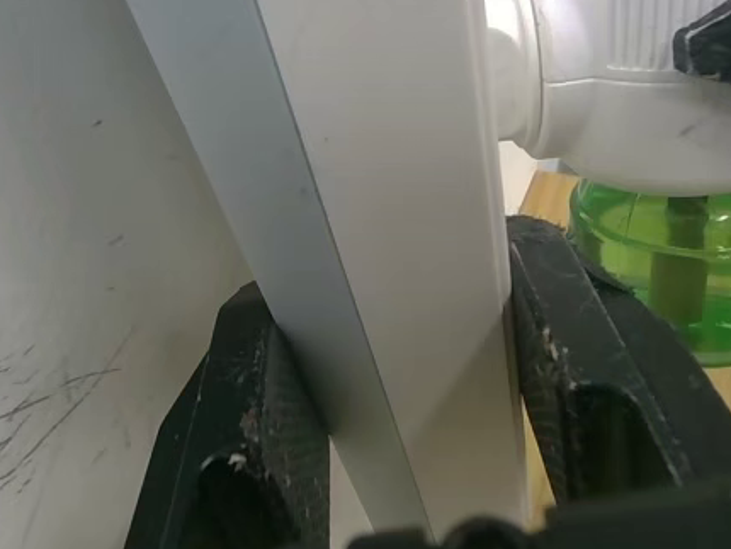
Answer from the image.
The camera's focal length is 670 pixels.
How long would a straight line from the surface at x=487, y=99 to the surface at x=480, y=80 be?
0.2 cm
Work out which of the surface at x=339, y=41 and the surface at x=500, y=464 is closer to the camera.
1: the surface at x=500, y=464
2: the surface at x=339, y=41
2
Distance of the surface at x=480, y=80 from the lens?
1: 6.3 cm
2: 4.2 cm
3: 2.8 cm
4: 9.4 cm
1
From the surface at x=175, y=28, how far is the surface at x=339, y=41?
1.5 cm
